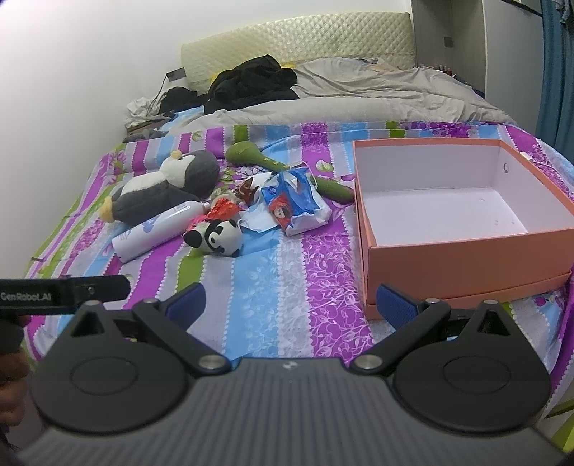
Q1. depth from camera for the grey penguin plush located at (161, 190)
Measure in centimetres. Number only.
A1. 57.0

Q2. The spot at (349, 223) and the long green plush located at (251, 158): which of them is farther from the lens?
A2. long green plush located at (251, 158)

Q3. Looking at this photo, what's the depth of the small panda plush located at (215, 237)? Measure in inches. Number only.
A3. 16.8

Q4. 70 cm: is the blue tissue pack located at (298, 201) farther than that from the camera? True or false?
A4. false

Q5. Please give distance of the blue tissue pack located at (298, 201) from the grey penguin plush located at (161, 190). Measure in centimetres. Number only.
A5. 33.2

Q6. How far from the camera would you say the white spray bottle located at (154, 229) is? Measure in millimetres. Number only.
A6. 501

